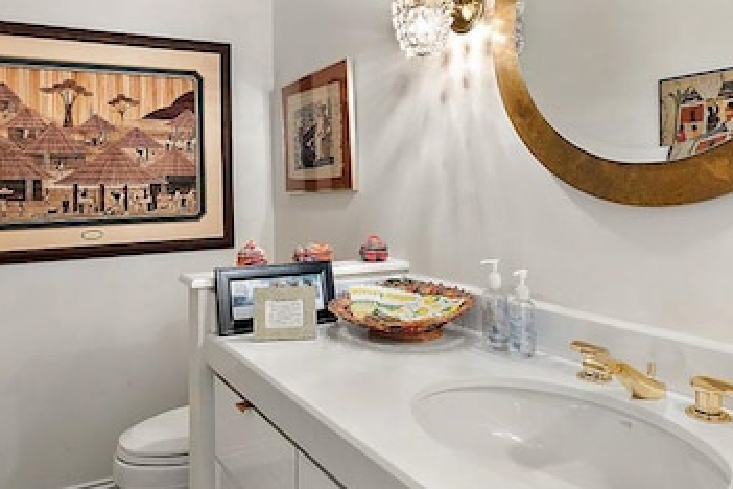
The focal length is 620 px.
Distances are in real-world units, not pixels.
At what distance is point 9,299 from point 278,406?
4.85ft

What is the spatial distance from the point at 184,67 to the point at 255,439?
5.39ft

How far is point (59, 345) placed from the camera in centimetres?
228

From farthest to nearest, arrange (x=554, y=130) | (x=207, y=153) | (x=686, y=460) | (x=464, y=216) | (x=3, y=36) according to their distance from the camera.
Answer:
(x=207, y=153) > (x=3, y=36) > (x=464, y=216) > (x=554, y=130) > (x=686, y=460)

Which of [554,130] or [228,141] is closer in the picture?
[554,130]

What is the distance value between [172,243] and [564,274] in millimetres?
1609

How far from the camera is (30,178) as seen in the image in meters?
2.14

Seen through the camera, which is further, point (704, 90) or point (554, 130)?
point (554, 130)

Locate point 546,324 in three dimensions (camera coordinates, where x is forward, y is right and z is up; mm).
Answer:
(1397, 371, -161)

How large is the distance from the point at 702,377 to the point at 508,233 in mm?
532

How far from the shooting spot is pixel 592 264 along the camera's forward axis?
135cm

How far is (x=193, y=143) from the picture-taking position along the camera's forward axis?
8.09 ft

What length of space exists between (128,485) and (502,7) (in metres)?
1.73

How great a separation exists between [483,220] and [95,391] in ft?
5.46

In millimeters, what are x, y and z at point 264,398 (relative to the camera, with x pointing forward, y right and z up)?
(1277, -211, -302)

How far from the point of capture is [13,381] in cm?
220

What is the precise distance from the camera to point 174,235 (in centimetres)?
247

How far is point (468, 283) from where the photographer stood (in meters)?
1.68

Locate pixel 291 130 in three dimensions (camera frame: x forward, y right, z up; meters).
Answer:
(2.46, -0.31, 0.47)

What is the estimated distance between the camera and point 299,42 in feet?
7.86

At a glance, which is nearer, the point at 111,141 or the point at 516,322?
the point at 516,322

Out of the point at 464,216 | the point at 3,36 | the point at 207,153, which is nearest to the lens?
the point at 464,216

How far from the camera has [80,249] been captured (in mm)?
2266
